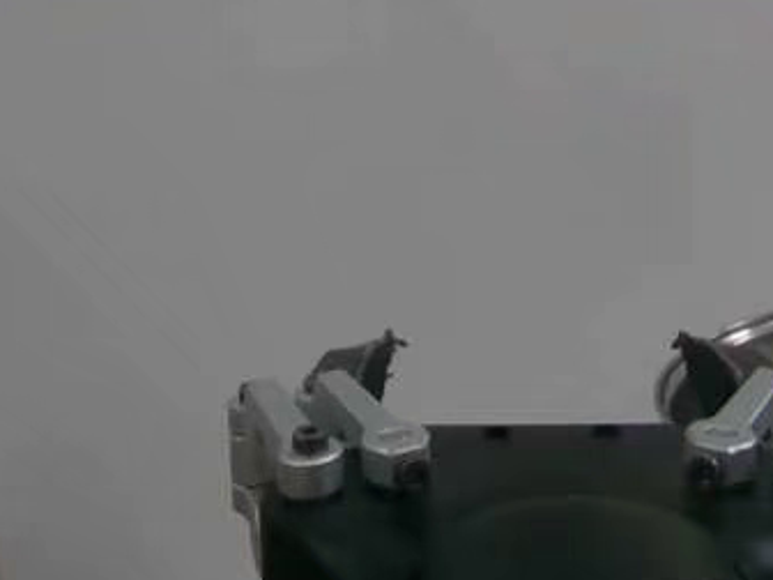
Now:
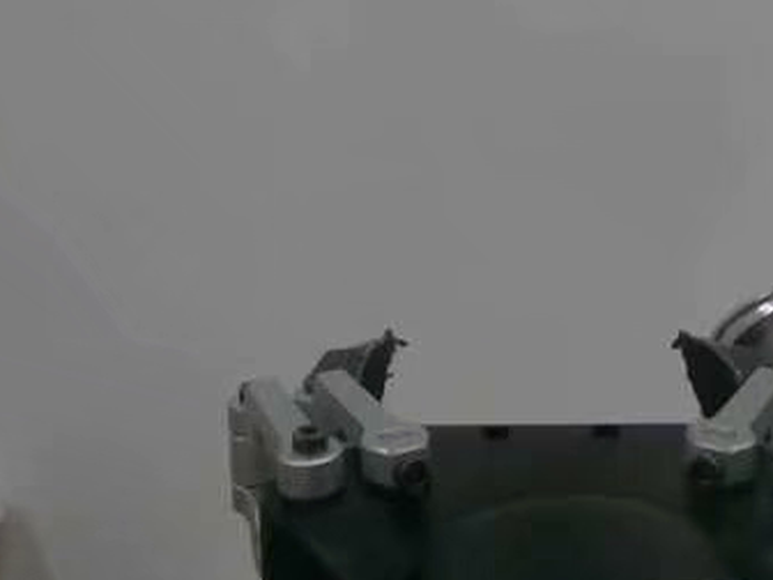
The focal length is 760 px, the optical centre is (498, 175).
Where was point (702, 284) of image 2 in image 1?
[665, 315]
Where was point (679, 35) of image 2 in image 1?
[648, 71]
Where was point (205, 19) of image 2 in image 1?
[182, 40]
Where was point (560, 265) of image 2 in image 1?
[525, 293]
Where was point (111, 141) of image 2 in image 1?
[84, 157]
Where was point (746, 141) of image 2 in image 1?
[711, 177]
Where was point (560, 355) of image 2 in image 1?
[522, 382]
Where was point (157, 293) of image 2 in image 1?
[124, 309]
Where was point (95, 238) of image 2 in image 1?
[65, 252]
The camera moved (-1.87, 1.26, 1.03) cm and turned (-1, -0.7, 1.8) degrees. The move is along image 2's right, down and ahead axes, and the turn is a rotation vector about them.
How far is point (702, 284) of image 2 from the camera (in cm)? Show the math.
Same point in image 1: (665, 315)
Lens distortion: small
With the camera's turn undone = (665, 315) rotated by (1, 0.7, -1.8) degrees = (678, 296)
Disparity in x = 678 - 702 = -24 px
Pixels from centre = 678 - 498 = 180 px
Depth = (focal length · move right - pixels from centre · move ahead) / disparity = (760 · (-1.87) - 180 · 1.03) / (-24) = (-1421.2 - 185.4) / (-24) = -1606.6 / (-24) = 66.9 cm
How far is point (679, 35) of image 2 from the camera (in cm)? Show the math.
Same point in image 1: (648, 71)
Lens distortion: small
With the camera's turn undone = (648, 71) rotated by (1, 0.7, -1.8) degrees = (655, 52)
Disparity in x = 655 - 679 = -24 px
Pixels from centre = 655 - 498 = 157 px
Depth = (focal length · move right - pixels from centre · move ahead) / disparity = (760 · (-1.87) - 157 · 1.03) / (-24) = (-1421.2 - 161.71) / (-24) = -1582.91 / (-24) = 66.0 cm
